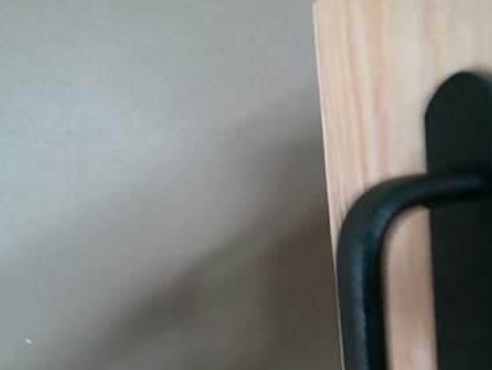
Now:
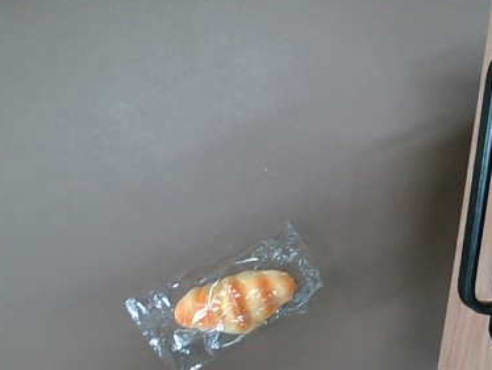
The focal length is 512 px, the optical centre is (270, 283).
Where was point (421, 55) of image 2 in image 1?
[235, 119]
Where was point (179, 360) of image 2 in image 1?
out of view
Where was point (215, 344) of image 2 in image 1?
out of view
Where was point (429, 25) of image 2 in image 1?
[236, 72]
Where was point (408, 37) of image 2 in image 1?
[208, 95]
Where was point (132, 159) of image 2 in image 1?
out of view
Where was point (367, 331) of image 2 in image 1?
out of view
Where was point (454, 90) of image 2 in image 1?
[296, 159]
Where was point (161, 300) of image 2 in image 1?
out of view
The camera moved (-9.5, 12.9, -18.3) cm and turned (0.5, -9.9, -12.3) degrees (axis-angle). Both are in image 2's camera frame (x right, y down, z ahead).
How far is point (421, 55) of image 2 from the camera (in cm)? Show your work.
Match in image 1: (235, 119)
Lens distortion: small
With the camera's turn undone = (235, 119) rotated by (-0.5, 9.9, 12.3) degrees = (359, 128)
Parallax in y = 128 - 55 = 73 px
Pixels from centre = 128 - 283 = -155 px
Depth = (focal length × move down - pixels from centre × move ahead) / parallax = (512 × 12.9 - (-155) × (-18.3)) / 73 = (6604.8 - 2836.5) / 73 = 3768.3 / 73 = 51.6 cm
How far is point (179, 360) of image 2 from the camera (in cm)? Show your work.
Match in image 1: out of view, so can't triangulate
Depth by eye ≈ 54.0 cm
